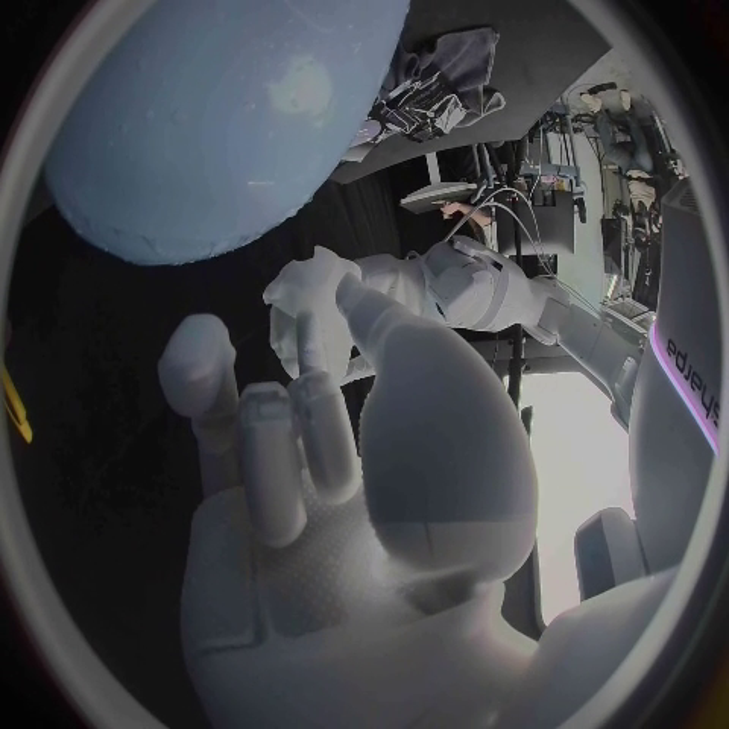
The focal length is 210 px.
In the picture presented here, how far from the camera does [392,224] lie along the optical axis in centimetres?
224.8

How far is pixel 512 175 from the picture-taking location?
487mm

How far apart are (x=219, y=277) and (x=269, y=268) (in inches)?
8.64

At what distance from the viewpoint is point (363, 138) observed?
0.335 meters

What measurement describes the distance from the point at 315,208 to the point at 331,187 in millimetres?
267

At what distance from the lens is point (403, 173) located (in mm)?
2191

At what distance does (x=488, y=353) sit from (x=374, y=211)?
2.142 metres

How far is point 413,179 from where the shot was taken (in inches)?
85.71

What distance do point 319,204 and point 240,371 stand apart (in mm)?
830

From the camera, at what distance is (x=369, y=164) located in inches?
20.13

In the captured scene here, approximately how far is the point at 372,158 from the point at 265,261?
472 mm

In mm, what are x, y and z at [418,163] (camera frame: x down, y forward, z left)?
(-2069, 2071, -767)

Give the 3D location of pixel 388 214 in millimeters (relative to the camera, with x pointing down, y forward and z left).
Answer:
(-1368, 2081, -336)

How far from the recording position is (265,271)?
68.1 centimetres

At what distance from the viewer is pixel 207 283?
1.572 feet

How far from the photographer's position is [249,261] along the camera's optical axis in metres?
0.615

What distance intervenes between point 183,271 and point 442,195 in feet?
5.401

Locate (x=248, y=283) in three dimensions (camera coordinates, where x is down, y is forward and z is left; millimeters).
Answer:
(-222, 616, 377)
